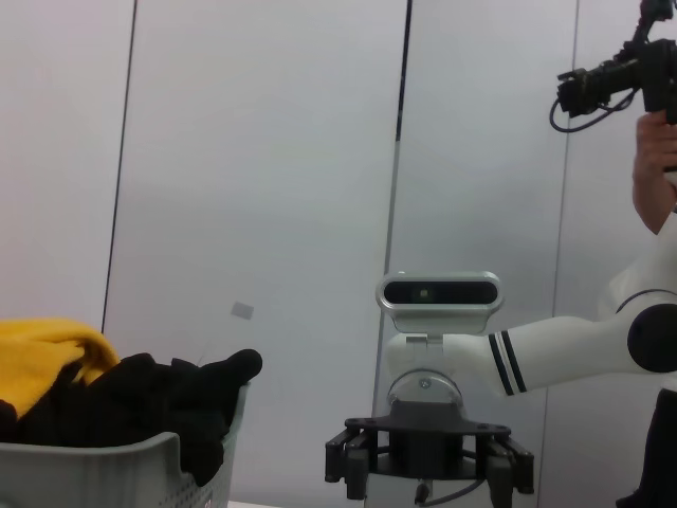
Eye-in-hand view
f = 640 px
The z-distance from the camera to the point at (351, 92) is 0.91 m.
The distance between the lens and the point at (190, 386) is 0.50 m.
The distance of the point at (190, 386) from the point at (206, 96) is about 0.52 m.
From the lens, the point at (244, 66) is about 0.92 m away.
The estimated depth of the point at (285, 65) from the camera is 0.91 m.
